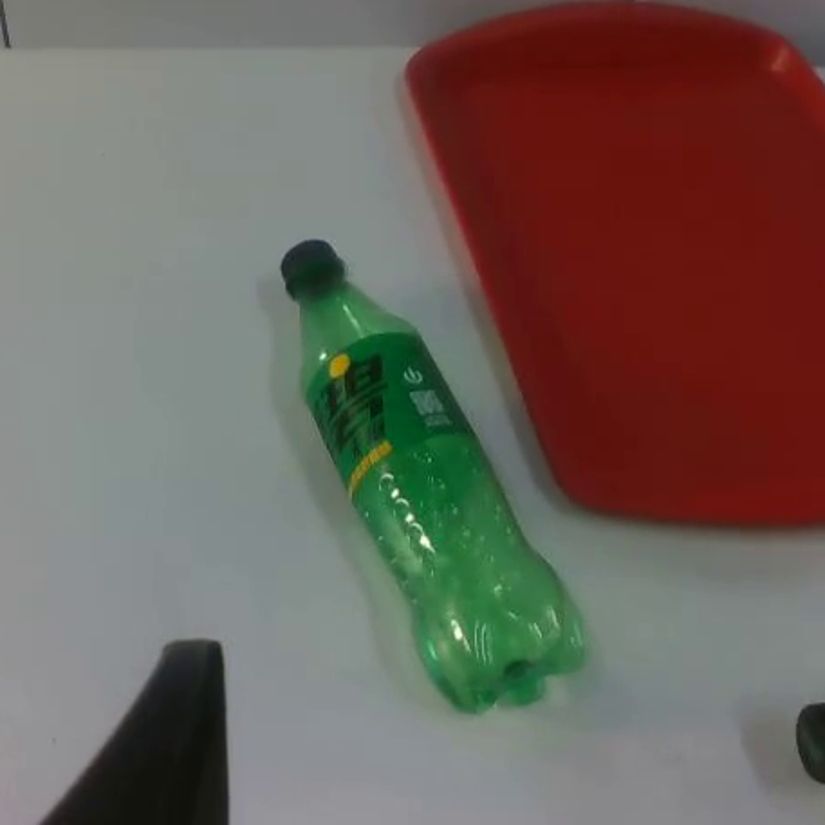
Looking through the camera, the dark green label is about 0.461 m away.
From the image, the width of the smaller green plastic bottle is estimated at 0.059 m.
The actual distance between the smaller green plastic bottle at (x=421, y=486) and the dark green label at (x=380, y=416) is close to 0.035 m.
From one end to the other, the smaller green plastic bottle is roughly 0.241 m.
